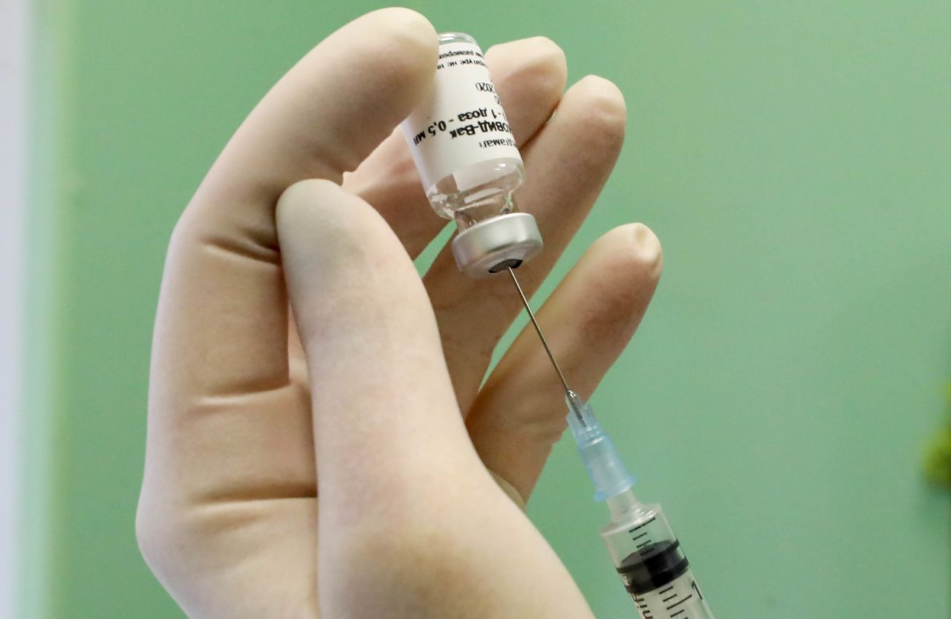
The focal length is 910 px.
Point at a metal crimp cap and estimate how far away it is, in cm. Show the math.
Position in the image: (496, 244)
Edges: (455, 259), (537, 229)
Apparent size = √((537 - 455)² + (259 - 229)²) = 87 px
Real size ≈ 1.3 cm
Distance = focal length · real size / apparent size = 910 · 1.3 / 87 = 13.6 cm
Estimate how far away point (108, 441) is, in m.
0.169
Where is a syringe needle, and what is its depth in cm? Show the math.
Position in the image: (544, 342)
Edges: (510, 266), (582, 424)
Apparent size = √((582 - 510)² + (424 - 266)²) = 174 px
Real size ≈ 2.7 cm
Distance = focal length · real size / apparent size = 910 · 2.7 / 174 = 14.1 cm
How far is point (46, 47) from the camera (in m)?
0.170
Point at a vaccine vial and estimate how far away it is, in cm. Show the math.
Position in the image: (471, 162)
Edges: (440, 34), (498, 272)
Apparent size = √((498 - 440)² + (272 - 34)²) = 245 px
Real size ≈ 3.5 cm
Distance = focal length · real size / apparent size = 910 · 3.5 / 245 = 13.0 cm
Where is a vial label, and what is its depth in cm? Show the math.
Position in the image: (458, 119)
Edges: (459, 187), (469, 43)
Apparent size = √((469 - 459)² + (187 - 43)²) = 144 px
Real size ≈ 2.1 cm
Distance = focal length · real size / apparent size = 910 · 2.1 / 144 = 13.3 cm
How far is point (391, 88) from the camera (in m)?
0.123
